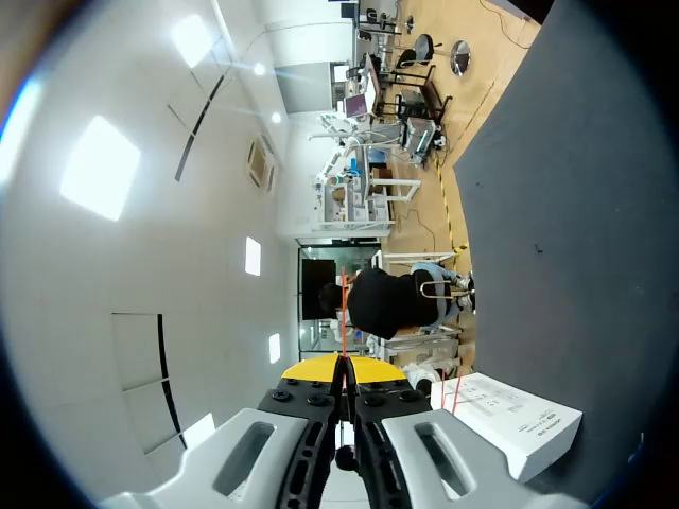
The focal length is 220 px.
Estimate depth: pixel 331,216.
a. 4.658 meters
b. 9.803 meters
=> a
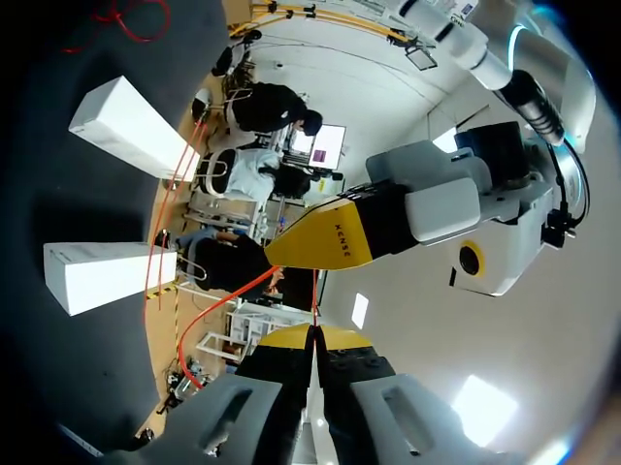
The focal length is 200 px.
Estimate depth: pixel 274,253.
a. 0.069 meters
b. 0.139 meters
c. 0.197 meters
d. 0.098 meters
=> d
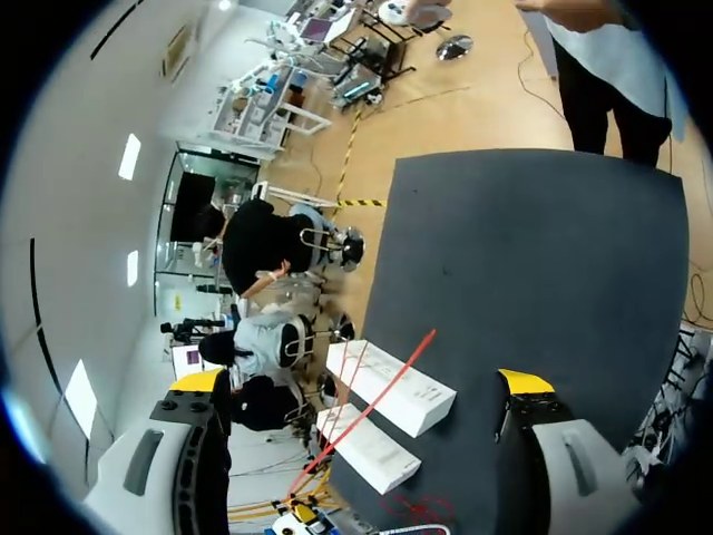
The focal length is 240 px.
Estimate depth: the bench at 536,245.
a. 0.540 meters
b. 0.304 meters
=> b
